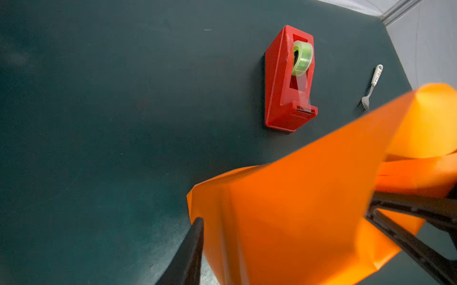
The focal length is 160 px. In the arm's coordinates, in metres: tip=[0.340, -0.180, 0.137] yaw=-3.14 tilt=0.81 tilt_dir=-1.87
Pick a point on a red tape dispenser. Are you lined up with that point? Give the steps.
Red tape dispenser: pixel (289, 54)
Going straight down, the gripper lands at: (194, 209)
Error right in the image ≈ 0.125 m
Error up in the image ≈ 0.209 m
Image right, in the arm's axes = (cos(yaw), sin(yaw)) = (cos(-3.14), sin(-3.14)) = (-1.000, -0.002)
Image up, in the arm's axes = (-sin(yaw), cos(yaw)) = (0.002, -1.000)
Move = error right × image right + error up × image up = 0.125 × (-1.000, -0.002) + 0.209 × (0.002, -1.000) = (-0.125, -0.209) m
Goal = tip + move = (0.340, -0.180) + (-0.125, -0.209) = (0.215, -0.389) m
Length of the move = √((-0.125)² + (-0.209)²) = 0.244 m
Lined up (within 0.02 m)? 0.244 ≥ 0.02, so no
